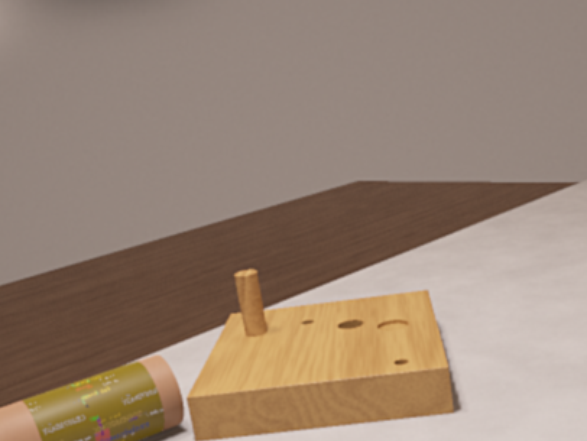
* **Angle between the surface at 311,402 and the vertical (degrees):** 0
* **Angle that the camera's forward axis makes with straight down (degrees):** 79
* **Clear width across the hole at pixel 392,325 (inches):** 1.0
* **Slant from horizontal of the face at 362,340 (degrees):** 0
